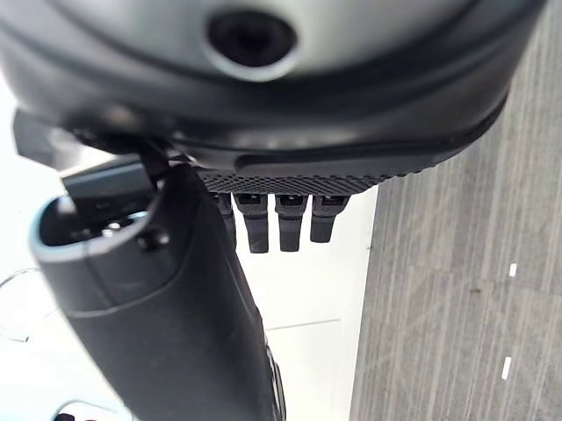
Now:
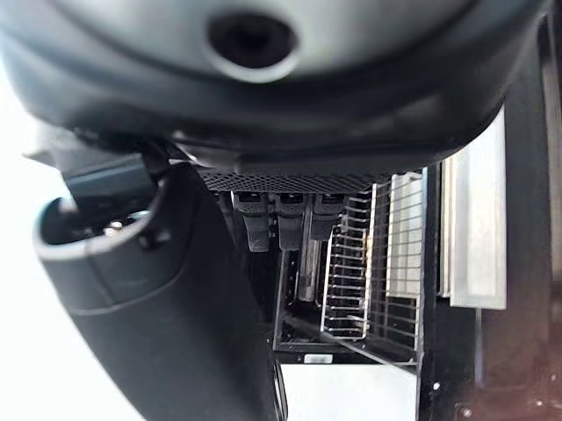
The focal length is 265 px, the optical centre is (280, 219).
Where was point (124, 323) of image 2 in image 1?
on the gripper
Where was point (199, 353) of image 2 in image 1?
on the gripper
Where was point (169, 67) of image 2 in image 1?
on the gripper
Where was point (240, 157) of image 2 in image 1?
on the gripper
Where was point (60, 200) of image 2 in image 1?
on the gripper
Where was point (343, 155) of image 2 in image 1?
on the gripper
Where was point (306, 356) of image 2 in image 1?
hidden
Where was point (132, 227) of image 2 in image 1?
on the gripper
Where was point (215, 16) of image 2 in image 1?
on the gripper
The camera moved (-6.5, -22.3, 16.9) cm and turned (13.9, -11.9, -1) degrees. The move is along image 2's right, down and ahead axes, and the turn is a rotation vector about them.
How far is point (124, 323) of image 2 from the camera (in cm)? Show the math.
Match in image 1: it moves with the camera, so can't triangulate
Depth: about 5.3 cm
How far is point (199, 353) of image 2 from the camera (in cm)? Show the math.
Match in image 1: it moves with the camera, so can't triangulate
Depth: about 6.2 cm
